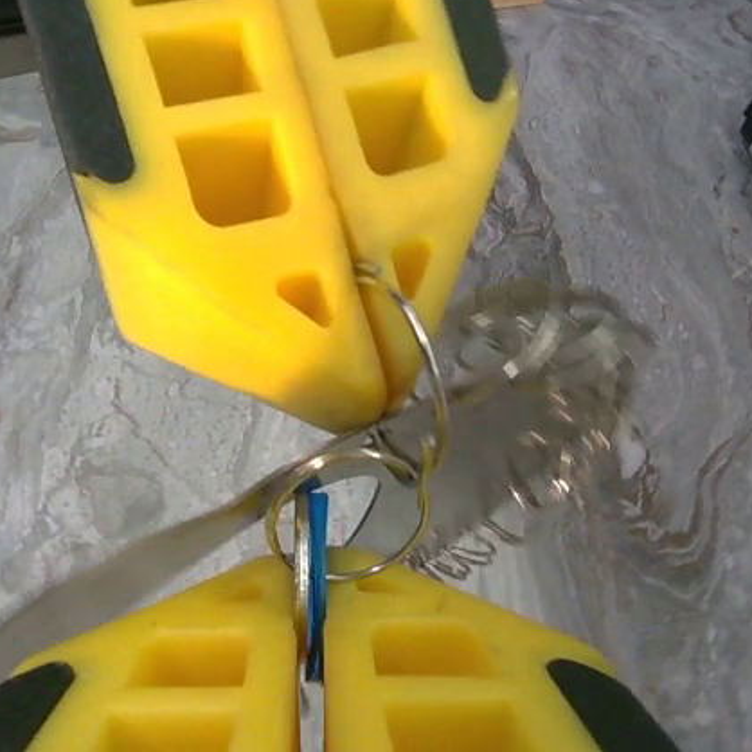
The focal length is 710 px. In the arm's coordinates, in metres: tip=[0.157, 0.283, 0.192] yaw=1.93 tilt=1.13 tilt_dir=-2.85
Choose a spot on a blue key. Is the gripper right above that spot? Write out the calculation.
Blue key: pixel (317, 546)
Spot straight below the gripper: (310, 586)
Gap right in the picture ≈ -0.002 m
Gap up in the picture ≈ -0.002 m
Picture right, in the arm's axes = (cos(yaw), sin(yaw)) = (cos(1.93), sin(1.93)) = (-0.352, 0.936)
Picture up, in the arm's axes = (-sin(yaw), cos(yaw)) = (-0.936, -0.352)
Move = gap right * picture right + gap up * picture up = -0.002 * (-0.352, 0.936) + (-0.002) * (-0.936, -0.352) = (0.003, -0.001) m
Goal = tip + move = (0.157, 0.283) + (0.003, -0.001) = (0.160, 0.282) m
Distance to move = sqrt(0.003^2 + (-0.001)^2) = 0.003 m
Lined up (within 0.02 m)? 0.003 < 0.02, so yes
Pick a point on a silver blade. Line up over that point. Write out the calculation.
Silver blade: pixel (85, 590)
Spot straight below the gripper: (310, 586)
Gap right in the picture ≈ -0.057 m
Gap up in the picture ≈ 0.052 m
Picture right, in the arm's axes = (cos(yaw), sin(yaw)) = (cos(1.93), sin(1.93)) = (-0.352, 0.936)
Picture up, in the arm's axes = (-sin(yaw), cos(yaw)) = (-0.936, -0.352)
Move = gap right * picture right + gap up * picture up = -0.057 * (-0.352, 0.936) + 0.052 * (-0.936, -0.352) = (-0.029, -0.072) m
Goal = tip + move = (0.157, 0.283) + (-0.029, -0.072) = (0.128, 0.211) m
Distance to move = sqrt((-0.029)^2 + (-0.072)^2) = 0.078 m
Lined up already (within 0.02 m)? 0.078 >= 0.02, so no
